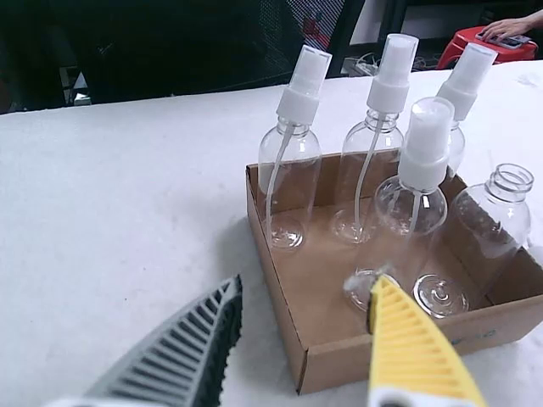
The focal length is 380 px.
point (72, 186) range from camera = 366 millimeters.
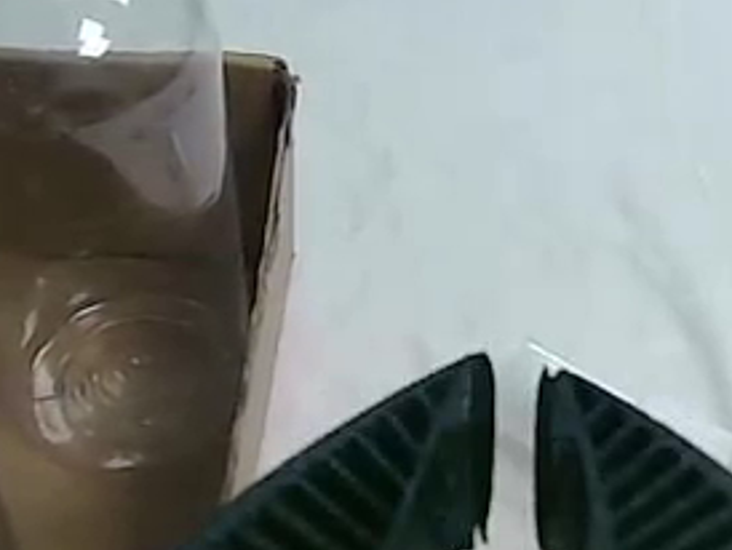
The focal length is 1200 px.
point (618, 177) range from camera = 271 millimeters.
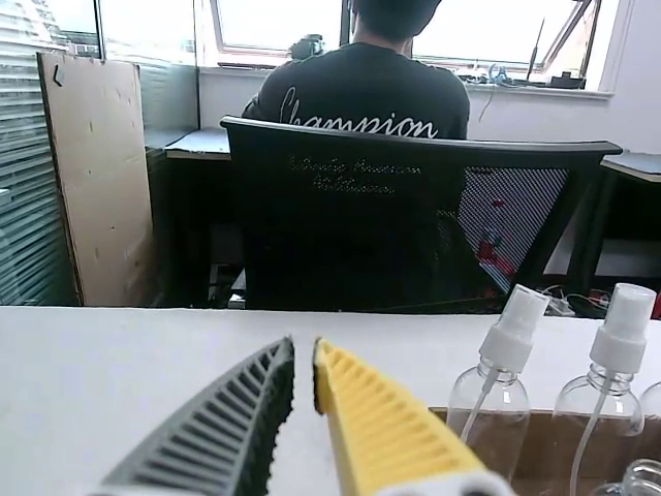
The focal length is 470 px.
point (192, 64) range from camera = 2382 millimeters.
